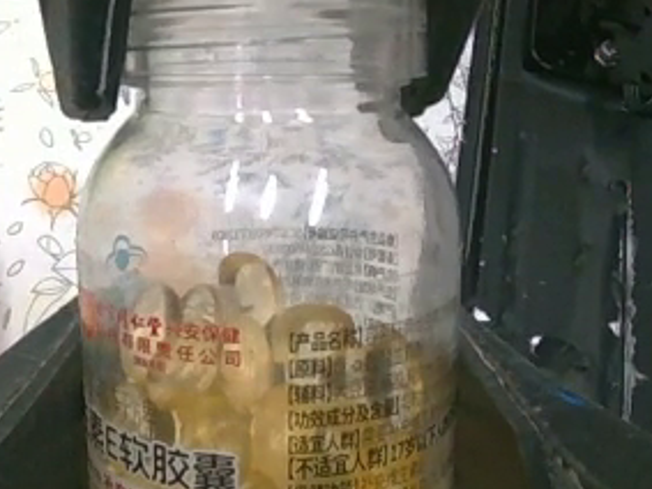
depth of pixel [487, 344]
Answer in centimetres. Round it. 12
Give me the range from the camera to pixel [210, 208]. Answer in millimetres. 100
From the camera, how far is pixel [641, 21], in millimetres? 429
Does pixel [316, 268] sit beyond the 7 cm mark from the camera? Yes
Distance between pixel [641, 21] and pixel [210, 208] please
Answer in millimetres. 380
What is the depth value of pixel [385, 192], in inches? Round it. 4
